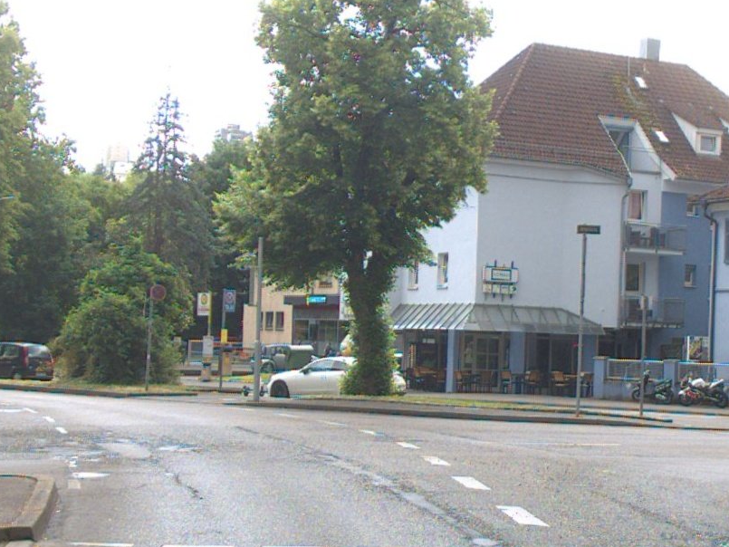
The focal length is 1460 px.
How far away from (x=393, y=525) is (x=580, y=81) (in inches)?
2096

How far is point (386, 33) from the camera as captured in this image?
36689 millimetres

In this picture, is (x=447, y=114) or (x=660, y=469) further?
(x=447, y=114)

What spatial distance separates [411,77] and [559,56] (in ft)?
92.1

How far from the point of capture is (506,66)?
2545 inches

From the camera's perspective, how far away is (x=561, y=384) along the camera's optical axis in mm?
53849

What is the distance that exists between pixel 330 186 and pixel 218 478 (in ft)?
75.0

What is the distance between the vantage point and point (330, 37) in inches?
1467

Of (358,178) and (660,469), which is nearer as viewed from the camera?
(660,469)

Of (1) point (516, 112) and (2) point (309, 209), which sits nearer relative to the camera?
(2) point (309, 209)

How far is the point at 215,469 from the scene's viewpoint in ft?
56.6

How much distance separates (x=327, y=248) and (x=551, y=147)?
897 inches

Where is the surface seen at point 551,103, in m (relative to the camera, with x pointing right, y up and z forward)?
(7.85, 6.77, 61.21)

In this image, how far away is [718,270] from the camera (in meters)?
54.5

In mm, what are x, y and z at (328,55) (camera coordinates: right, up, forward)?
(-878, 5186, 37083)

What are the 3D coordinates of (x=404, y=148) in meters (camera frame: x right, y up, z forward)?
(1.03, 3.04, 37.75)

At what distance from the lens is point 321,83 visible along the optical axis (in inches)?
1463

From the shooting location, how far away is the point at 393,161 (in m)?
40.5

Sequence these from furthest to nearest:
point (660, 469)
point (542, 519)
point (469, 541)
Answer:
point (660, 469)
point (542, 519)
point (469, 541)

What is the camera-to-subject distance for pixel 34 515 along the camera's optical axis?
11.4 meters

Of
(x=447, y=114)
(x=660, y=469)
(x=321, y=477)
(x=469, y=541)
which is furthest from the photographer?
(x=447, y=114)

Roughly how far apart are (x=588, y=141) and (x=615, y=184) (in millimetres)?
2487

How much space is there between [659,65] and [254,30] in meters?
34.6
